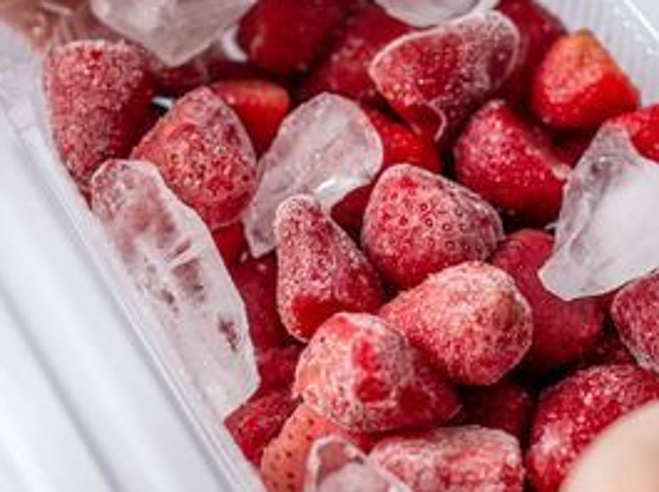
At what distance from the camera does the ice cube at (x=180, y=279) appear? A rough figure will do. 0.55 meters.
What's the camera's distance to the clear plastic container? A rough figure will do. 0.58 meters.
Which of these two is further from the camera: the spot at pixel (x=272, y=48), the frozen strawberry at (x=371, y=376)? The spot at pixel (x=272, y=48).
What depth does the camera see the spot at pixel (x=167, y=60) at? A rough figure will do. 0.59 meters.
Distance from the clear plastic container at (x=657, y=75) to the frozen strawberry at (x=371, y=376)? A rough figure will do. 0.12 meters.
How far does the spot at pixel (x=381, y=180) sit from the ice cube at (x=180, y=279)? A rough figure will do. 0.05 meters.
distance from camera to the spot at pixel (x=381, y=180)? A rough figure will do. 0.56 meters.
